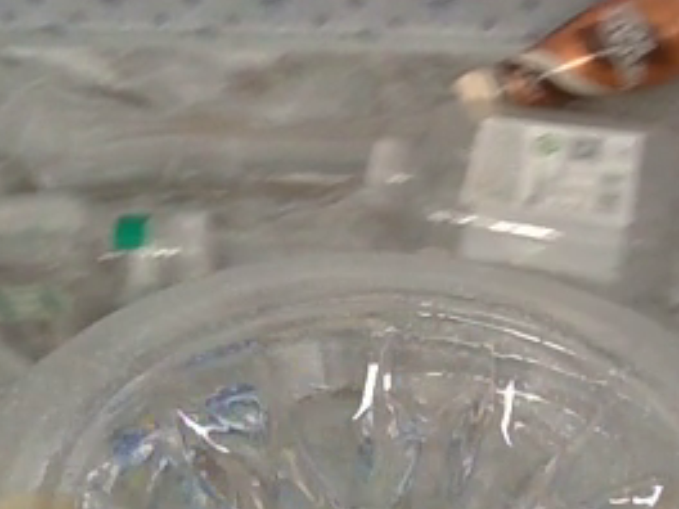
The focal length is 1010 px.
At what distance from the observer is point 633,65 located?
0.571 m

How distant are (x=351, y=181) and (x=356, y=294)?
51.0 centimetres

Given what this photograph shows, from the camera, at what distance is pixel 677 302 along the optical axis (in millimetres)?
525

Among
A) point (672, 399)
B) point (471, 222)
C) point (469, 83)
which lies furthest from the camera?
point (469, 83)

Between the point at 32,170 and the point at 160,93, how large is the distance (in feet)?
0.312

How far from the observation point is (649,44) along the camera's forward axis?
56.6 cm

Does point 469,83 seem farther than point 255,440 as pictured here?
Yes

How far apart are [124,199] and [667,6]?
0.341 m

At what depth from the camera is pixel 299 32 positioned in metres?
0.682

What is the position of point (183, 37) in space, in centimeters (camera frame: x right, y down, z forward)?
(-10.7, -15.1, 68.9)

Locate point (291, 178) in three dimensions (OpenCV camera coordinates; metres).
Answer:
(-0.028, -0.046, 0.605)

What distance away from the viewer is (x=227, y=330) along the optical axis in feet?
0.292

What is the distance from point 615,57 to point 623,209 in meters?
0.115

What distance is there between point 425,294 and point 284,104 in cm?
56.1

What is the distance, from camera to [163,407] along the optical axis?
0.277 ft

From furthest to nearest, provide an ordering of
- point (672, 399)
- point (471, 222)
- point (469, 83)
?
1. point (469, 83)
2. point (471, 222)
3. point (672, 399)

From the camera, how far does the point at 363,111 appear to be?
62.9 cm

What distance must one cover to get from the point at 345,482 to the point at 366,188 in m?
0.513

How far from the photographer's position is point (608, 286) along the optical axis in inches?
21.07

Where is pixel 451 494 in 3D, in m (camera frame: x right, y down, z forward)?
(0.009, 0.019, 0.083)

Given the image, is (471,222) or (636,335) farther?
(471,222)

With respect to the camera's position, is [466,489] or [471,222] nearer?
[466,489]

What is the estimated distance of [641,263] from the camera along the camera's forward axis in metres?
0.541
